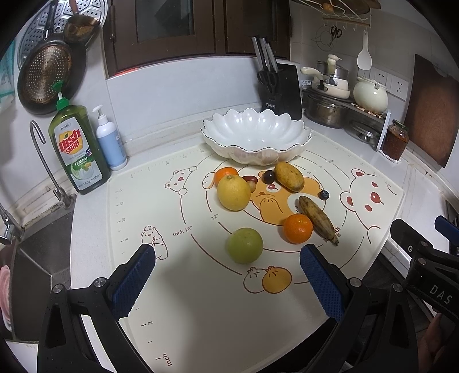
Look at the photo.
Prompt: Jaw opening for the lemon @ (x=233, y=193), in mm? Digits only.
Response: 59

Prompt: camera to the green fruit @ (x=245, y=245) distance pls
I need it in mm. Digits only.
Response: 215

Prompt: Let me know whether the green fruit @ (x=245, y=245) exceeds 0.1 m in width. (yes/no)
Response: no

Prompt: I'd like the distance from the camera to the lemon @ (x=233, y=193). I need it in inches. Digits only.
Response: 10.5

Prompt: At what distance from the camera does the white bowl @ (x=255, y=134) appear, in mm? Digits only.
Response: 508

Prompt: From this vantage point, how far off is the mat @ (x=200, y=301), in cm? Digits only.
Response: 19.4

